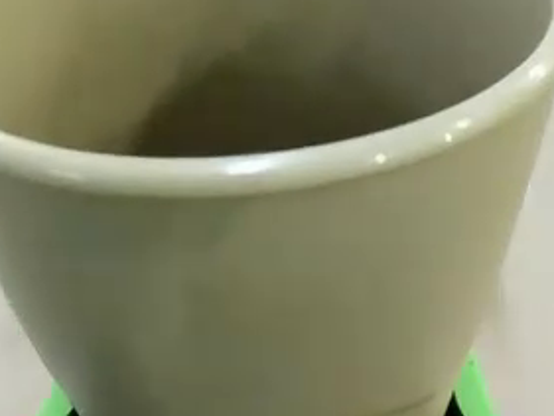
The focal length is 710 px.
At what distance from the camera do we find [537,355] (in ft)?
0.93

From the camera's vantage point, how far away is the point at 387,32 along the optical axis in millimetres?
124

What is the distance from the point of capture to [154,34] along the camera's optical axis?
0.13 m

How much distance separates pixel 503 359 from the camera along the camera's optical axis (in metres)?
0.28

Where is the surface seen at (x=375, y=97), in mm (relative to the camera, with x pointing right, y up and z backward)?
(19, 21, -133)

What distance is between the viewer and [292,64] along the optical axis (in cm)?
13.5

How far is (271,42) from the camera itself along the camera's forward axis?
0.437 ft

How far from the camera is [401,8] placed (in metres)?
0.12

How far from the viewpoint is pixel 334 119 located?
0.14 meters

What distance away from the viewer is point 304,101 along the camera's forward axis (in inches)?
5.51
